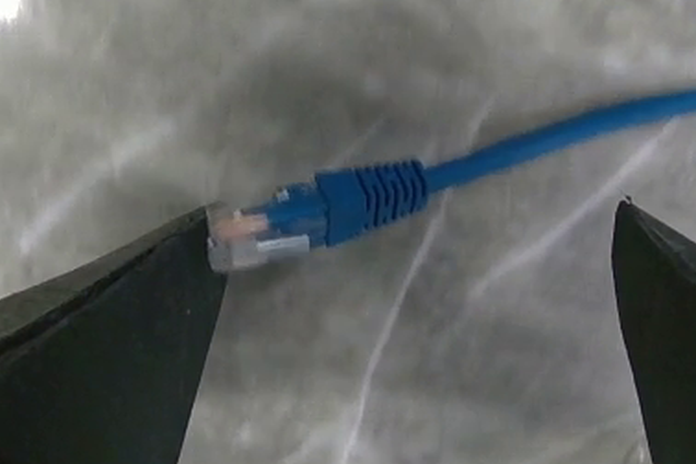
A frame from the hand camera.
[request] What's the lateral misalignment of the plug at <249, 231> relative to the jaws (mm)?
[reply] left by 31 millimetres
